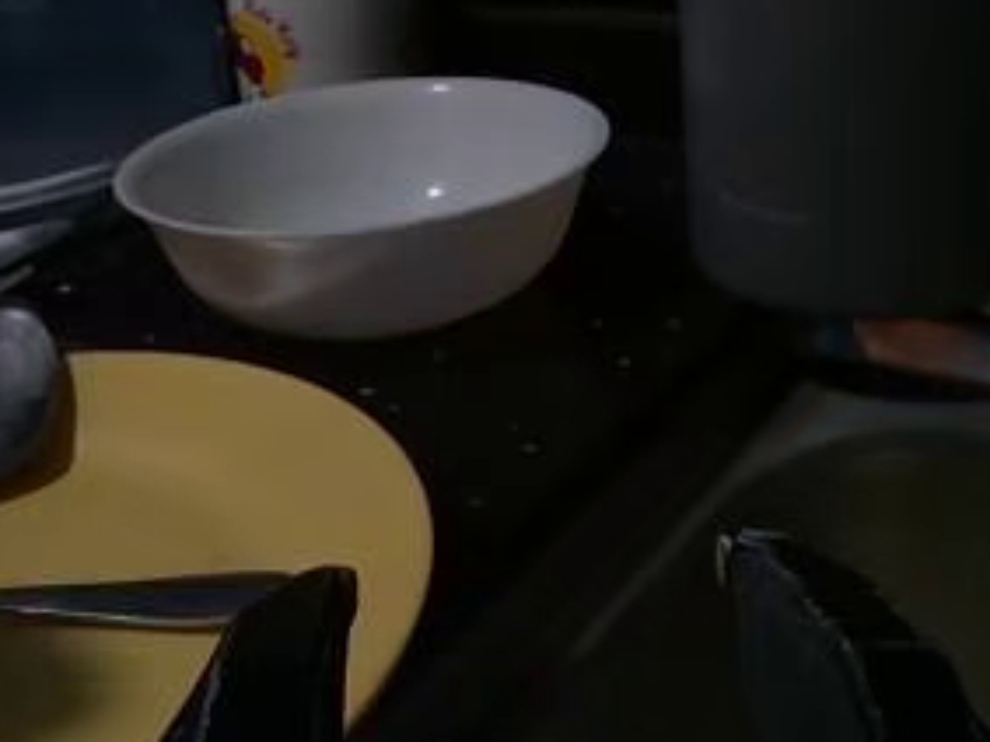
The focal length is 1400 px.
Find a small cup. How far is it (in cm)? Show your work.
Position in the image: (320, 15)
Endpoints: (233, 30), (416, 5)
Apparent size = √((416 − 233)² + (30 − 5)²) = 185 px
Physical size ≈ 7.5 cm
Distance from the camera = focal length × physical size / apparent size = 1400 × 7.5 / 185 = 56.8 cm
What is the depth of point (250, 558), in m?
0.309
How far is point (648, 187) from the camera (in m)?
0.517
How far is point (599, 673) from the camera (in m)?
0.339
